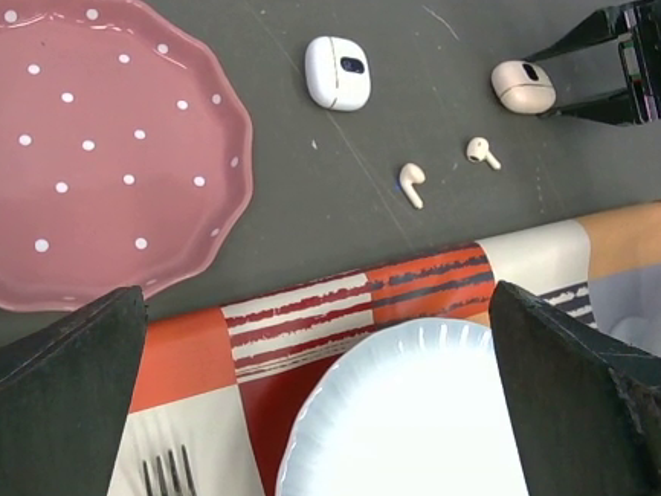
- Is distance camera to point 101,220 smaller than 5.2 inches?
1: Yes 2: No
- 2
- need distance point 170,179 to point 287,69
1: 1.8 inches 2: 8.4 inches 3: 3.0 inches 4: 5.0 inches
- 4
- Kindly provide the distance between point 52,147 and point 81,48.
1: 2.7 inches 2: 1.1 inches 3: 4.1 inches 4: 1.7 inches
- 1
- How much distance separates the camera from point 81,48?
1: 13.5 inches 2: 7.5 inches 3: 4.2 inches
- 1
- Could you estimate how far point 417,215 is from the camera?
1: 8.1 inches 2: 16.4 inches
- 2
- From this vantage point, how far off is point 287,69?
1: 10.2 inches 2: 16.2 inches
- 2
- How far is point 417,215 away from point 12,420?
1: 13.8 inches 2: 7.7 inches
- 1
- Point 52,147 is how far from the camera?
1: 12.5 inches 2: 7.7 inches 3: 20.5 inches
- 1
